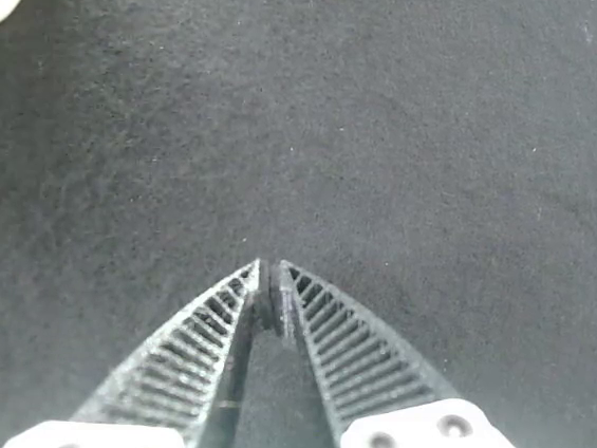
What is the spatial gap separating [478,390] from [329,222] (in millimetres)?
85

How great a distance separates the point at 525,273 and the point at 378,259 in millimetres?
67

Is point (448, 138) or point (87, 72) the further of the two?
point (448, 138)

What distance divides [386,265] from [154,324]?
0.288 feet

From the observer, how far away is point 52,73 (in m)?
0.174

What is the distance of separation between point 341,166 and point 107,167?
8.8cm

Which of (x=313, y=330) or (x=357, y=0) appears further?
(x=357, y=0)

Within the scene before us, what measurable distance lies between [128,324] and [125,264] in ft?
0.066

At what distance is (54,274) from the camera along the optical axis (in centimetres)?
15.8

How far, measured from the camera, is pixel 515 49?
23.5cm

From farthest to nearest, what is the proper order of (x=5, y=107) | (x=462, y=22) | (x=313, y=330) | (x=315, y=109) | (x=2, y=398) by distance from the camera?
(x=462, y=22), (x=315, y=109), (x=5, y=107), (x=2, y=398), (x=313, y=330)

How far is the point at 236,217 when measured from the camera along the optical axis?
178 millimetres

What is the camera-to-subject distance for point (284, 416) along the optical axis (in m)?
0.164

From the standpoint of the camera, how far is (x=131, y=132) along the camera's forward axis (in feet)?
0.578

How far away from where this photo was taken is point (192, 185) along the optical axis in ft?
0.581

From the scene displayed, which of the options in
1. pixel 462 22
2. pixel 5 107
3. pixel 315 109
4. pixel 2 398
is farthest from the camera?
pixel 462 22

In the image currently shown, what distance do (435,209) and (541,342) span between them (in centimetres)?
6.9

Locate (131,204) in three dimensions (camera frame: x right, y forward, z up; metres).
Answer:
(-0.059, 0.170, 0.007)

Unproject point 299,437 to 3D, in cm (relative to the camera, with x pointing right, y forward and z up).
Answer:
(0.0, 16.3, -7.2)

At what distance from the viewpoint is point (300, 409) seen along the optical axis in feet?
0.544

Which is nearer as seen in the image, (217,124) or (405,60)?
(217,124)

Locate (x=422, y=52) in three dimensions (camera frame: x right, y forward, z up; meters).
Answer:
(0.057, 0.220, 0.080)

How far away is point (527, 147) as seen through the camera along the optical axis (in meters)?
0.221
